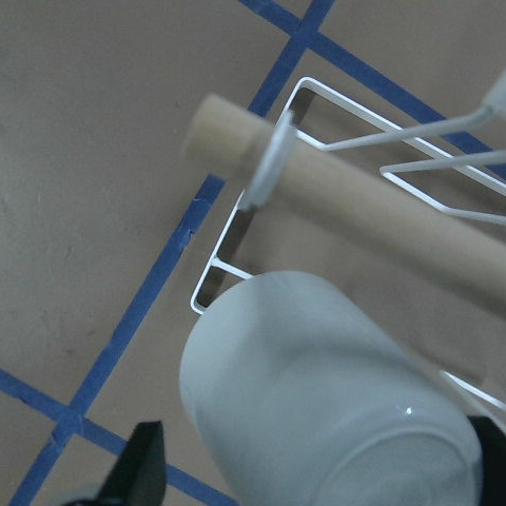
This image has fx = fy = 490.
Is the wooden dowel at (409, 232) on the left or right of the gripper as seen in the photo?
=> Right, judging by the image.
